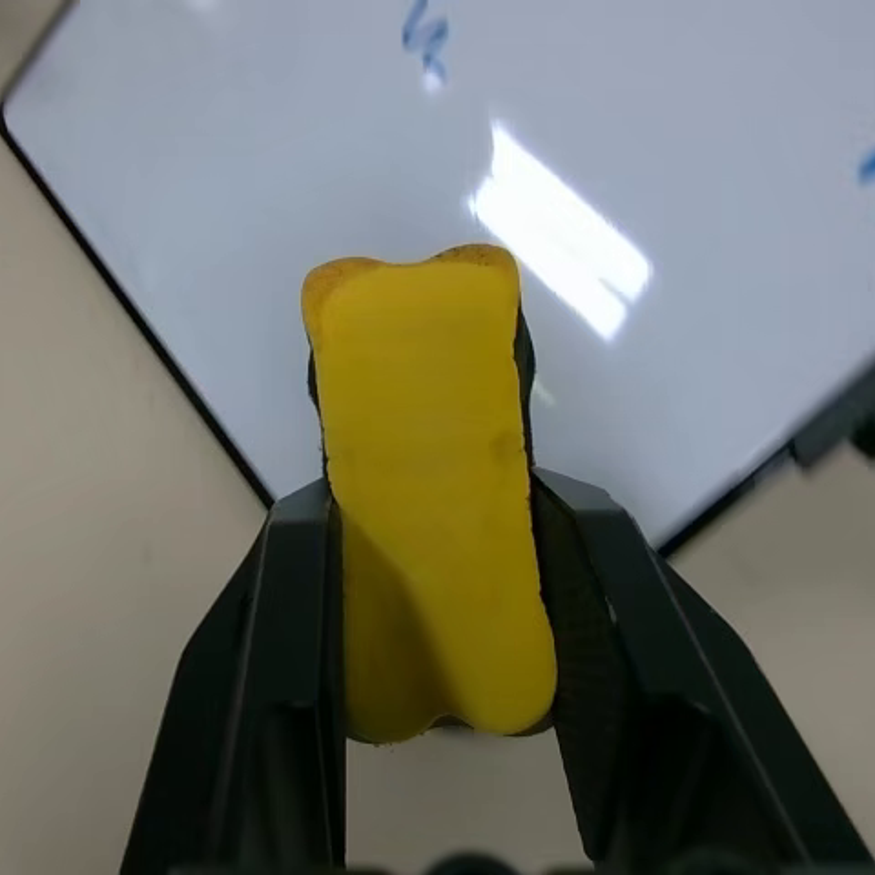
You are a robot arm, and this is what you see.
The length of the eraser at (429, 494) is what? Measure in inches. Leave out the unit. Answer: 2.3
